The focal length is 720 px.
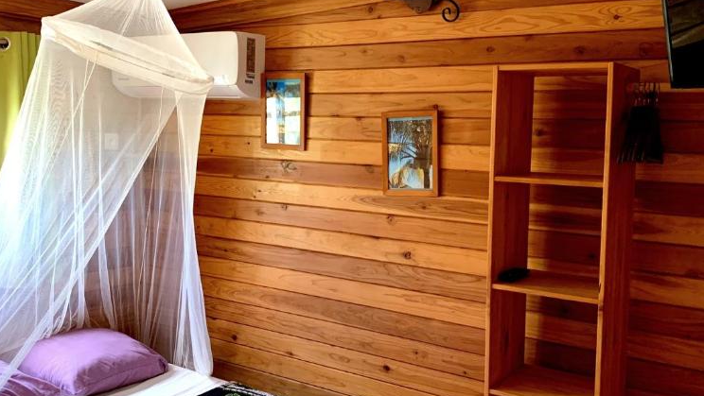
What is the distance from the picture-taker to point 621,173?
7.76 ft

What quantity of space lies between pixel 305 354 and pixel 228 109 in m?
1.34

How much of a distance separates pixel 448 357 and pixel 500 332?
457mm

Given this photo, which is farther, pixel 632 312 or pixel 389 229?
pixel 389 229

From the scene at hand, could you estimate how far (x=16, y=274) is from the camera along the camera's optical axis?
8.15ft

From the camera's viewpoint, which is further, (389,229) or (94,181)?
(389,229)

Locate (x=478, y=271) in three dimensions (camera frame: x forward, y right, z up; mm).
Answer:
(2908, 506, -296)

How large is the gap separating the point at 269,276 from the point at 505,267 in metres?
1.41

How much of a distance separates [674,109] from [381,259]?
1327 millimetres

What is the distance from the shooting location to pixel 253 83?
351 centimetres

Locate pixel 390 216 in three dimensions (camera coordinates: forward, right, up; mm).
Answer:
(3152, 166, -83)

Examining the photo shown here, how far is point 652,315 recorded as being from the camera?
252 cm

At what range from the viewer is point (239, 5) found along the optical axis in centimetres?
366

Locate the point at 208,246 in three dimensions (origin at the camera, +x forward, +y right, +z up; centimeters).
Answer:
(390, -78, -26)

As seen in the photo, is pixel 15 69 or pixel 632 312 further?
pixel 15 69

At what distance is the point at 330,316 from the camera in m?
3.38

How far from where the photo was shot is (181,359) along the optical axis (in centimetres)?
331

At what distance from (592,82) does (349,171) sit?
3.72ft

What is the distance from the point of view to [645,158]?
2.30m

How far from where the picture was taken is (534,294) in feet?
8.20

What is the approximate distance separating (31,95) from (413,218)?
157cm
